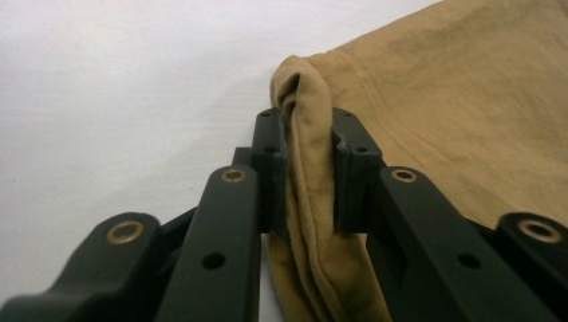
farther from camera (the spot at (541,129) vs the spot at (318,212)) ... spot at (541,129)
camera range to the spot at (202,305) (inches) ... 1.7
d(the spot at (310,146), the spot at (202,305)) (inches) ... 2.2
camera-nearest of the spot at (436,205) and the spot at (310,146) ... spot at (436,205)
